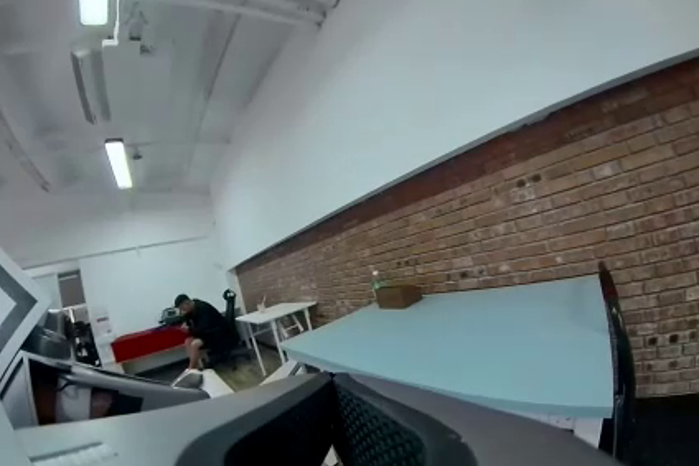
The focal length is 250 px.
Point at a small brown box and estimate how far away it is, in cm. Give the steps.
Pixel: (393, 295)
Edge pixels: (376, 297), (421, 297)
Size in pixels = 421 - 376 = 45 px
Physical size ≈ 23.6 cm
Distance = focal length * physical size / size in pixels = 250 * 23.6 / 45 = 131.1 cm
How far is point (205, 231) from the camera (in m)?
4.32
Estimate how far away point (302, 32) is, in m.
1.58
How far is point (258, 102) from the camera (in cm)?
233.5
